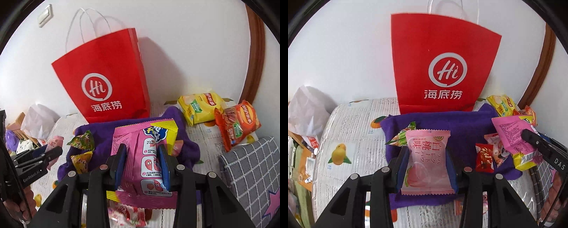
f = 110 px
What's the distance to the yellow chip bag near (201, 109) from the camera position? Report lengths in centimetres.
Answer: The depth is 27.7 centimeters.
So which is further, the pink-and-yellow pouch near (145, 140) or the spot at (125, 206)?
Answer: The more distant is the spot at (125, 206).
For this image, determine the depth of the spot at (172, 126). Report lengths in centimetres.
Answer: Approximately 13.1 centimeters.
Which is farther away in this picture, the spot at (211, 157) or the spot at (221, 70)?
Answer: the spot at (221, 70)
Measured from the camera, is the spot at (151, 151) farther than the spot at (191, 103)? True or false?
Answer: False.
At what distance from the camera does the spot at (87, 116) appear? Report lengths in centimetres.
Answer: It's roughly 33.3 centimeters from the lens.
